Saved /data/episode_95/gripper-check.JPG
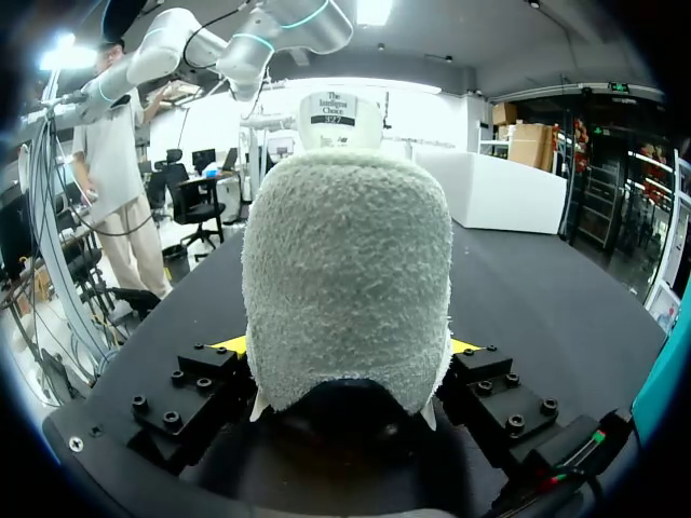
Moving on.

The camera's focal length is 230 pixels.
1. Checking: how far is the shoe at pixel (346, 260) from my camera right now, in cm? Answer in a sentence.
The image puts the shoe at pixel (346, 260) at a depth of 6 cm.
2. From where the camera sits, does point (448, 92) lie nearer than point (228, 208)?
Nope
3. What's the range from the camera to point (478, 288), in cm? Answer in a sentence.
The distance from the camera to point (478, 288) is 21 cm.
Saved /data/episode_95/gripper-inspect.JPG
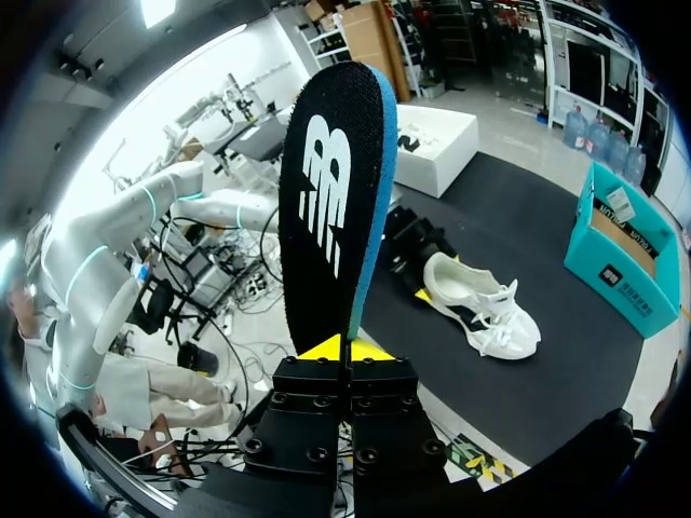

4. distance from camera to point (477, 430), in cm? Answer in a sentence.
The estimated depth of point (477, 430) from the camera is 28 cm.
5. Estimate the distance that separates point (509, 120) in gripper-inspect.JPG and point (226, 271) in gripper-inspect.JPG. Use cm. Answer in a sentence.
The distance from point (509, 120) in gripper-inspect.JPG to point (226, 271) in gripper-inspect.JPG is 342 cm.
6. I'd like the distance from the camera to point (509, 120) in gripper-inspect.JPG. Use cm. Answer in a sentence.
The camera's distance to point (509, 120) in gripper-inspect.JPG comes out to 186 cm.
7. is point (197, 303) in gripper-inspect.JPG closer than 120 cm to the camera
Nope
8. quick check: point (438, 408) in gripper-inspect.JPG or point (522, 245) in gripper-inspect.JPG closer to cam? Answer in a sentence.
Checking point (438, 408) in gripper-inspect.JPG against point (522, 245) in gripper-inspect.JPG, the one with less depth is point (522, 245) in gripper-inspect.JPG.
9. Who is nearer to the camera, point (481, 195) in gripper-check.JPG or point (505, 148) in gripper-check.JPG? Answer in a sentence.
For point (481, 195) in gripper-check.JPG versus point (505, 148) in gripper-check.JPG, closer to the camera is point (481, 195) in gripper-check.JPG.
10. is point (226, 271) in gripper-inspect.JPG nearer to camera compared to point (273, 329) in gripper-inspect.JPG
Nope
